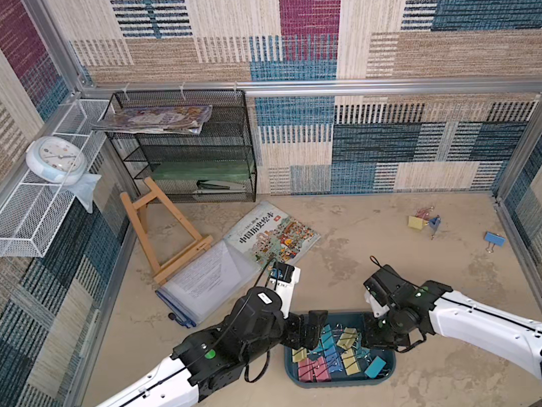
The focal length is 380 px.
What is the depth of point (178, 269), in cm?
102.2
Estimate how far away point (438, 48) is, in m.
0.900
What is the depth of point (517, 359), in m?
0.501
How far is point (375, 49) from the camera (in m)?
0.902
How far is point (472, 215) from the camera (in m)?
1.178
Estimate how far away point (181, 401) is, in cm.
49.0
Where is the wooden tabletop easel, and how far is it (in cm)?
(161, 275), 99.2 cm
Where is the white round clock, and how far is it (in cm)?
(65, 161), 77.2 cm
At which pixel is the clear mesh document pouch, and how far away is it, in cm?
(197, 294), 100.5 cm
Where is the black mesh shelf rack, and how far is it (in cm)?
(214, 163), 110.5 cm
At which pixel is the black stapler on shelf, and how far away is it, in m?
(203, 184), 1.124 m
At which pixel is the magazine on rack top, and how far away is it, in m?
(189, 119), 0.885 m
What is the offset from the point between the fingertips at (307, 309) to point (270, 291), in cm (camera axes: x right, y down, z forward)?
-5.7, -6.2, -16.8
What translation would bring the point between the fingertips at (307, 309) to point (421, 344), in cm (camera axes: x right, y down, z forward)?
21.0, 4.9, -6.3
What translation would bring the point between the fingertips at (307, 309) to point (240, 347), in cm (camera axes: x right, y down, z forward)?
-9.7, 1.3, -20.7
